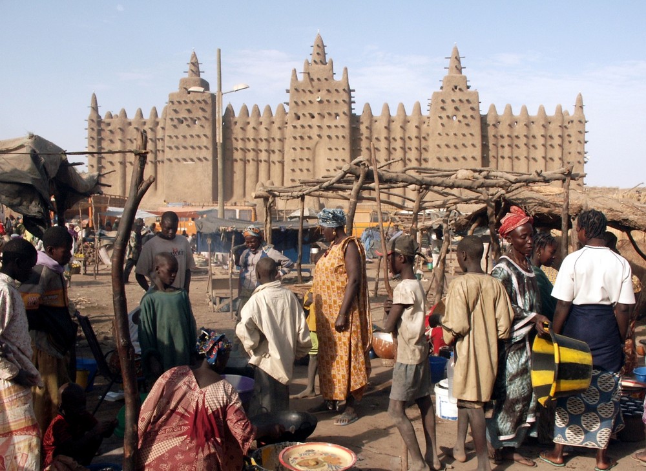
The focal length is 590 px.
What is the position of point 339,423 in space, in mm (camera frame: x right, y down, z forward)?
(136, 1553, 4898)

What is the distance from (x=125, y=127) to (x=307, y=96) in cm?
1504

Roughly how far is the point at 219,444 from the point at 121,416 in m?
1.44

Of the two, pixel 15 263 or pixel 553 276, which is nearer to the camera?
pixel 15 263

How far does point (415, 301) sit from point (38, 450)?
240 centimetres

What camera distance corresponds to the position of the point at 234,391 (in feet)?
9.92

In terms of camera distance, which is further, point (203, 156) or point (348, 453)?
point (203, 156)

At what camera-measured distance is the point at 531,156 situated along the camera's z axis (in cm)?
4222

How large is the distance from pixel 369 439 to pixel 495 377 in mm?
1322

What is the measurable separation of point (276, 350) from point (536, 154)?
1633 inches

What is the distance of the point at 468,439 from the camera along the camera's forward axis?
15.2ft

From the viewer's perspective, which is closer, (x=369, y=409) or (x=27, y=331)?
(x=27, y=331)

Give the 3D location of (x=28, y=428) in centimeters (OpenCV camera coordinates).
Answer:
(-150, 98, 302)

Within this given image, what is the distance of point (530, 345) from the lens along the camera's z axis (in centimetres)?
385

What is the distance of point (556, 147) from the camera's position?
41906 mm

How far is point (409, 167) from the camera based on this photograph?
301 inches

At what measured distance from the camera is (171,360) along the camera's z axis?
156 inches

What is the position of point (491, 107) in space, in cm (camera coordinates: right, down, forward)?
(1218, -920, 4266)

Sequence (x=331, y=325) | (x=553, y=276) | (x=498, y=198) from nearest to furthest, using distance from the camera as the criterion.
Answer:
(x=331, y=325) → (x=553, y=276) → (x=498, y=198)

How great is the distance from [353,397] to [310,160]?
37978 mm

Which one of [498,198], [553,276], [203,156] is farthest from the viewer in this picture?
[203,156]

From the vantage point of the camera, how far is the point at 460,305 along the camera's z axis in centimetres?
364

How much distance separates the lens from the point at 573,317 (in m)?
4.03
